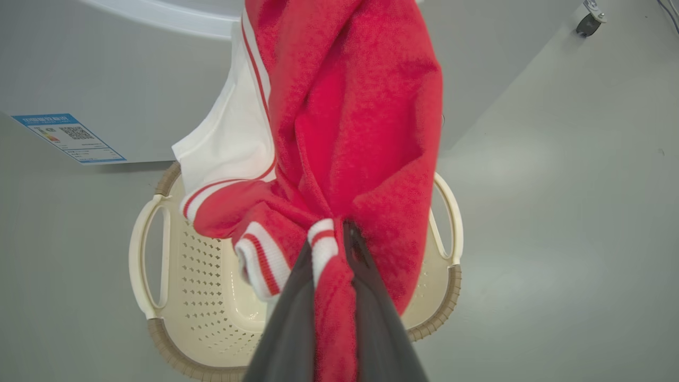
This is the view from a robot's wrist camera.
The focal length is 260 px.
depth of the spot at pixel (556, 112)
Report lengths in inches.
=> Roughly 22.6 inches.
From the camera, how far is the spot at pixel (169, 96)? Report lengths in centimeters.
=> Roughly 26.4 centimeters.
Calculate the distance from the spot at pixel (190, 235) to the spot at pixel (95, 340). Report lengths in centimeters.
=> Roughly 18.6 centimeters.
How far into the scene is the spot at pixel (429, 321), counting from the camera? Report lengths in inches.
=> Roughly 8.7 inches.
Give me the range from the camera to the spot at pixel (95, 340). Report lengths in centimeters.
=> Roughly 29.9 centimeters.
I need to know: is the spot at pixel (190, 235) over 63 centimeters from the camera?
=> Nope.
